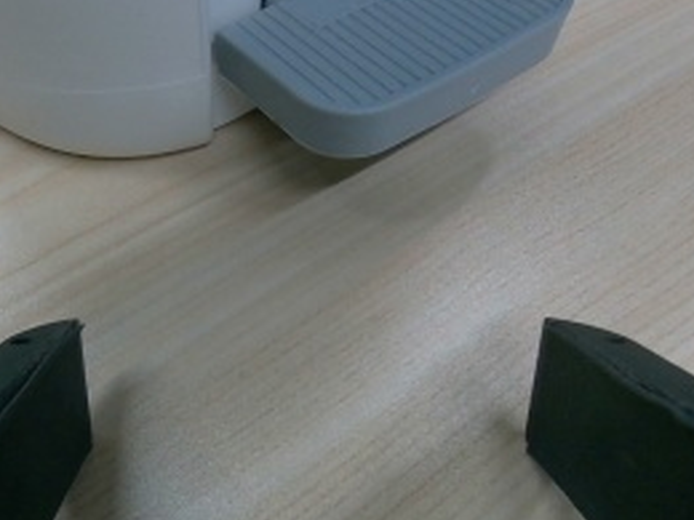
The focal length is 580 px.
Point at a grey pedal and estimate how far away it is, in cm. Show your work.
Location: (393, 60)
Edge pixels: (225, 74), (519, 74)
Size in the image = 519 - 225 = 294 px
Real size ≈ 5.6 cm
Depth = focal length × real size / size in the image = 580 × 5.6 / 294 = 11.0 cm
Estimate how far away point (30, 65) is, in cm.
11.5
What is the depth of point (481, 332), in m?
0.118
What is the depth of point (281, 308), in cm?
12.0
